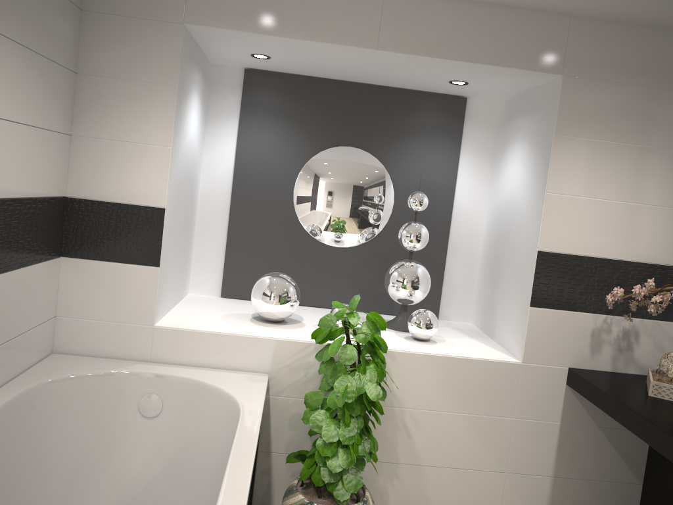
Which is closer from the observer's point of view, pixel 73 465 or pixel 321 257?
pixel 73 465

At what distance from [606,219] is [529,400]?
962 millimetres

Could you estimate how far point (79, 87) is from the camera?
2.63 metres

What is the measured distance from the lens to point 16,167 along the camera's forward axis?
217cm

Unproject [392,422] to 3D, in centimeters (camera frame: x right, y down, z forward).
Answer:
(27, 92, 284)

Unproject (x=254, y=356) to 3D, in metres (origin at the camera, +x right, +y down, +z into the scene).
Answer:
(-0.39, 0.59, 2.78)

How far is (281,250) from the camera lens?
3.57m

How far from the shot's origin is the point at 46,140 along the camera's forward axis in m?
2.40

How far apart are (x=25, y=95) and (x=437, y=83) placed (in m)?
2.08

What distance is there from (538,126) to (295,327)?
1.62 meters

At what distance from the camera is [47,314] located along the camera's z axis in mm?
2613

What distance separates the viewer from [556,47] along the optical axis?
2753mm

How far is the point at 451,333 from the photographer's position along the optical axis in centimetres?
334

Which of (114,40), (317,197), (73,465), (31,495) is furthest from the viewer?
(317,197)

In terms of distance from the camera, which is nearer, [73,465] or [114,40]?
[73,465]

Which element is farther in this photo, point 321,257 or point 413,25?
point 321,257

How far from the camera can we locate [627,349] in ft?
9.48

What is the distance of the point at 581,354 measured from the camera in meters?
2.88

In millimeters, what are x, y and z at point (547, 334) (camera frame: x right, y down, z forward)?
(1033, 495, 2857)

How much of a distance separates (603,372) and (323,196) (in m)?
1.78

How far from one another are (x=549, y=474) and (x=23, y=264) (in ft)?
8.59

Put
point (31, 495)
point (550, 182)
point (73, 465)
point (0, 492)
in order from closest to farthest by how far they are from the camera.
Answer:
point (0, 492) < point (31, 495) < point (73, 465) < point (550, 182)

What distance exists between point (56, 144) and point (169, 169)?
18.8 inches
